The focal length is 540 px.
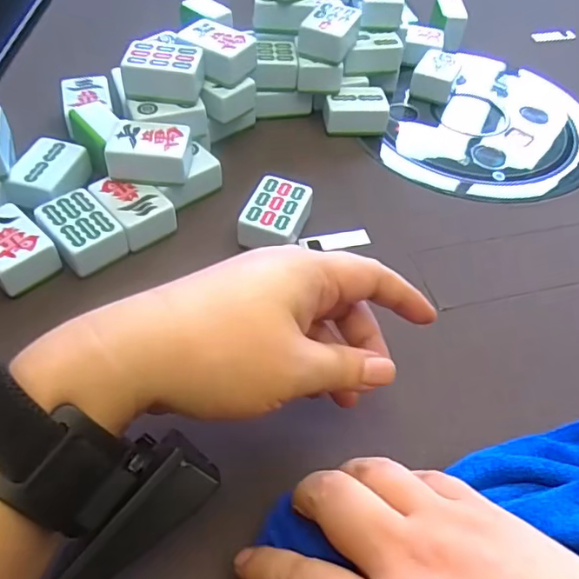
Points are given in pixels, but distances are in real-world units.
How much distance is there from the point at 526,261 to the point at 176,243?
25.2 centimetres

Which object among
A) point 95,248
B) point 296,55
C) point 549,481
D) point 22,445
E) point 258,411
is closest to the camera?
point 22,445

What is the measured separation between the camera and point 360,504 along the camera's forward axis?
0.668 ft

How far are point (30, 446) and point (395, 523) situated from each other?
129 mm

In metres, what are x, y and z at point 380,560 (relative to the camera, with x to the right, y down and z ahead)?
(0.032, 0.094, 0.186)

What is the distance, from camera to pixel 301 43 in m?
0.43

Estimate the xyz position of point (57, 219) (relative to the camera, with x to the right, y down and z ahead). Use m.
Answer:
(-0.149, -0.045, 0.344)

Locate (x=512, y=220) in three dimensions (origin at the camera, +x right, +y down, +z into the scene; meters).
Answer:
(0.168, -0.052, 0.405)

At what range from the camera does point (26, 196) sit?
0.36 meters

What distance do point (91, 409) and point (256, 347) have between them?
6.2 centimetres

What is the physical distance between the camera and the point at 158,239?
36.9 cm

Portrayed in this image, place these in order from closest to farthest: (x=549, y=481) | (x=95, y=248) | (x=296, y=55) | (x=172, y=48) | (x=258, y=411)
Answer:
1. (x=258, y=411)
2. (x=549, y=481)
3. (x=95, y=248)
4. (x=172, y=48)
5. (x=296, y=55)

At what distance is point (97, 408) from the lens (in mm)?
185

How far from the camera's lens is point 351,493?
0.21 metres

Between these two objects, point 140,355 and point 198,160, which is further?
point 198,160

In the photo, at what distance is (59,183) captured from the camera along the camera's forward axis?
14.61 inches

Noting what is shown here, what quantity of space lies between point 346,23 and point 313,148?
99 millimetres

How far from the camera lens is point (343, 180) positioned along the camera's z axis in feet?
1.41

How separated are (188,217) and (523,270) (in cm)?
24.4

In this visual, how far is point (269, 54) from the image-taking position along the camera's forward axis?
1.451ft

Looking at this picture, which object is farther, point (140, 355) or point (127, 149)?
point (127, 149)

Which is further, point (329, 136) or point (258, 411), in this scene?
point (329, 136)

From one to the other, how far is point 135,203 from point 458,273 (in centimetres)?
22.6
